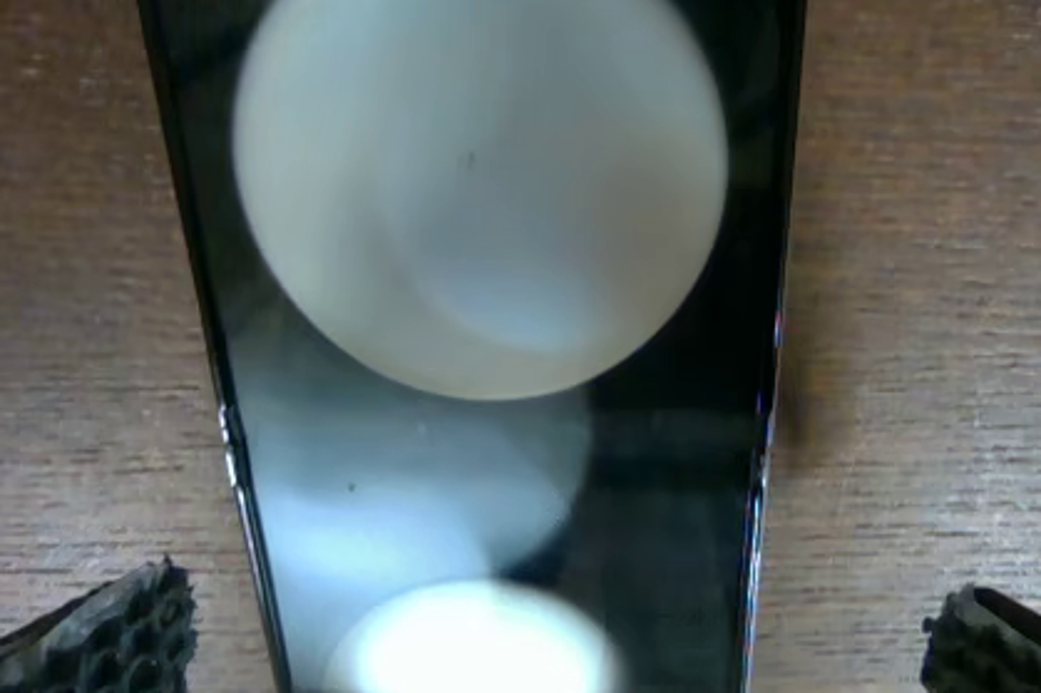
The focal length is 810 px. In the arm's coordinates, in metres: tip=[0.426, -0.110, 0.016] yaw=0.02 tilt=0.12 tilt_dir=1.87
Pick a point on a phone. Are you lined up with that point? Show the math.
Phone: at (503, 545)
Spot straight below the gripper: (575, 540)
Gap right in the image ≈ -0.011 m
Gap up in the image ≈ -0.001 m
Image right, in the arm's axes = (cos(yaw), sin(yaw)) = (cos(0.02), sin(0.02)) = (1.000, 0.020)
Image up, in the arm's axes = (-sin(yaw), cos(yaw)) = (-0.020, 1.000)
Move = gap right * image right + gap up * image up = -0.011 * (1.000, 0.020) + (-0.001) * (-0.020, 1.000) = (-0.011, -0.001) m
Goal = tip + move = (0.426, -0.110) + (-0.011, -0.001) = (0.415, -0.111) m
Length of the move = sqrt((-0.011)^2 + (-0.001)^2) = 0.011 m
Lined up (within 0.02 m)? 0.011 < 0.02, so yes
